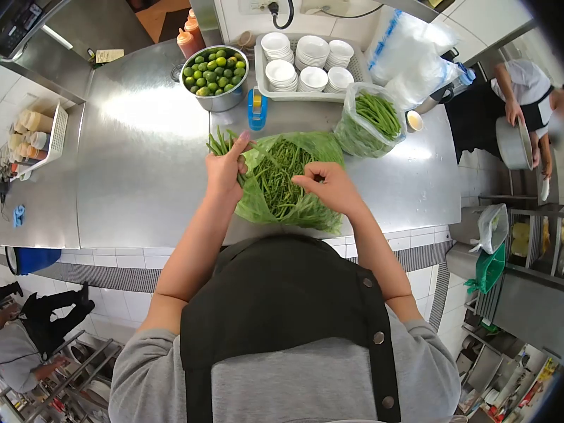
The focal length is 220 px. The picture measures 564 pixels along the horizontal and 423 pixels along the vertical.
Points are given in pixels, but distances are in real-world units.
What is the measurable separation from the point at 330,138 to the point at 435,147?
463mm

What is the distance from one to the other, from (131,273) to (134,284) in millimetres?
99

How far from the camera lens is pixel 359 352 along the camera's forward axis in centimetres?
17.8

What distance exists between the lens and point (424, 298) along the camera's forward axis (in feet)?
5.319

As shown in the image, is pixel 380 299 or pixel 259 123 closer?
pixel 380 299

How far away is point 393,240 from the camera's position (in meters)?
1.602

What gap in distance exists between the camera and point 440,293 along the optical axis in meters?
1.641

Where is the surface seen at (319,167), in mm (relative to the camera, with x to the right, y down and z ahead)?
(66, -78, 372)

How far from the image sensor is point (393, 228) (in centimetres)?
62.4

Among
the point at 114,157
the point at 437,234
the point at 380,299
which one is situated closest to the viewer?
the point at 380,299

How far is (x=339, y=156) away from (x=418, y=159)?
344 mm

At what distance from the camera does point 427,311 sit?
1609mm

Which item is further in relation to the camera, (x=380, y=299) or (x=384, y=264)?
(x=384, y=264)

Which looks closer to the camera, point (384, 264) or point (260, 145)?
point (384, 264)

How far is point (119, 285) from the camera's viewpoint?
4.371 ft

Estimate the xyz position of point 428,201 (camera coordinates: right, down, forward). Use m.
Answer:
(0.509, -0.039, 0.627)

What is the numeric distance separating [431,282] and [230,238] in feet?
6.519

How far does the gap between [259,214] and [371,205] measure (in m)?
0.348

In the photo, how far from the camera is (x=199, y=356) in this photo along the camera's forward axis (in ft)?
0.551

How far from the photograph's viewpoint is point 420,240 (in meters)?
1.574

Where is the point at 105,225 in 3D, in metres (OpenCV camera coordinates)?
(-0.598, 0.045, 0.558)

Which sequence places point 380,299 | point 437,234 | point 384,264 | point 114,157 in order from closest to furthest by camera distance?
point 380,299 → point 384,264 → point 114,157 → point 437,234

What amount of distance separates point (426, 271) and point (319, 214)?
1767 mm
